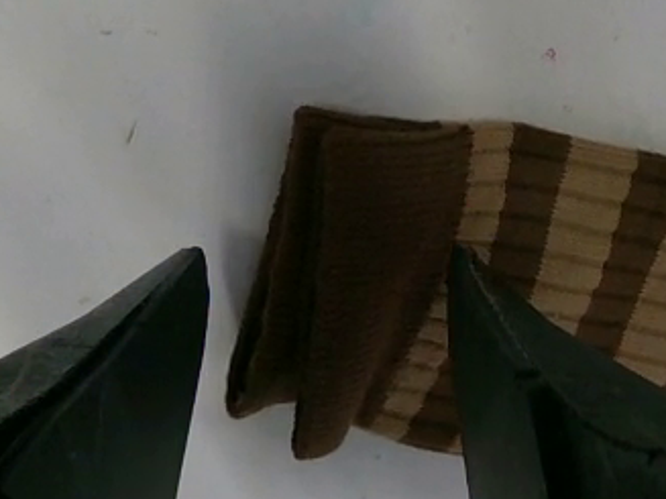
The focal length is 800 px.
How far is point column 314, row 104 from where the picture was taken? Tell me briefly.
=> Seen from the camera, point column 314, row 104 lies at a depth of 15.3 cm.
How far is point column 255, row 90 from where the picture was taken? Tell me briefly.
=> Seen from the camera, point column 255, row 90 lies at a depth of 15.2 cm.
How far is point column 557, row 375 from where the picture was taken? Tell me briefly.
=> Seen from the camera, point column 557, row 375 lies at a depth of 8.9 cm.
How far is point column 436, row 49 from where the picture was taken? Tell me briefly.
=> Seen from the camera, point column 436, row 49 lies at a depth of 14.9 cm.
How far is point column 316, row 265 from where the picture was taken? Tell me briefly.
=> Seen from the camera, point column 316, row 265 lies at a depth of 15.2 cm.
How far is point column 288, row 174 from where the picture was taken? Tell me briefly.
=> Seen from the camera, point column 288, row 174 lies at a depth of 15.1 cm.
